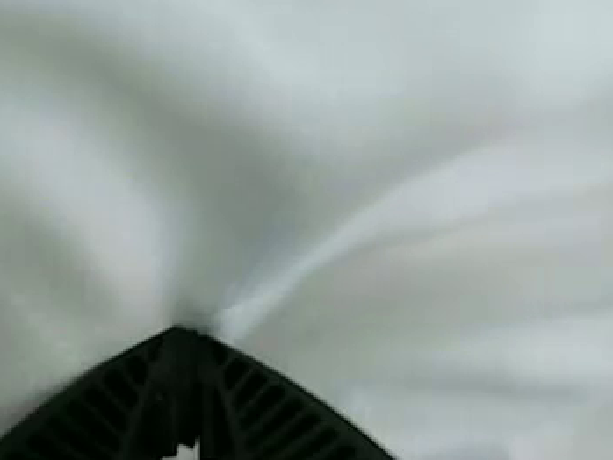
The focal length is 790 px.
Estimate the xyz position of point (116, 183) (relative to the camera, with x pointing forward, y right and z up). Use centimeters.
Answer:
(14.3, -3.5, 0.9)

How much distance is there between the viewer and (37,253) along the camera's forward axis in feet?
0.46

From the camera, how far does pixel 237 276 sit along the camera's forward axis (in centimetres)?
15.3

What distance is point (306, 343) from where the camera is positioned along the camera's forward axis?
0.16m

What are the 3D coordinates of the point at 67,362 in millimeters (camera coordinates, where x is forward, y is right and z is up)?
(145, -45, -25)

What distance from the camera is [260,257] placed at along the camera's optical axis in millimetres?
153

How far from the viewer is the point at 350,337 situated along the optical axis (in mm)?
160

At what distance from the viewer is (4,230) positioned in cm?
13.8

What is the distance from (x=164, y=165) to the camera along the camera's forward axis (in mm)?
144

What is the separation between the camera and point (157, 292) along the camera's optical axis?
0.15 meters

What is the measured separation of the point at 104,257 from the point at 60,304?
1.2 centimetres

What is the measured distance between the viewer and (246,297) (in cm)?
15.5

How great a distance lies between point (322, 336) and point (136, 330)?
37 mm

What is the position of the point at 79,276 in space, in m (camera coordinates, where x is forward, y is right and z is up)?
(0.143, -0.042, -0.009)
